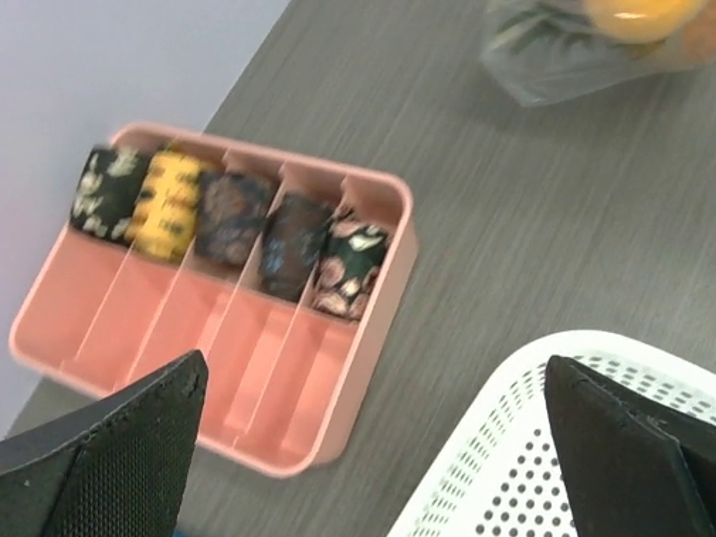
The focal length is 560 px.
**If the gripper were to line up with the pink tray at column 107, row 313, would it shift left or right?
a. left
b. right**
a.

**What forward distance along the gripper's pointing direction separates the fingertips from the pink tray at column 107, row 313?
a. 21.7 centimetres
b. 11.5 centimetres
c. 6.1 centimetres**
a.

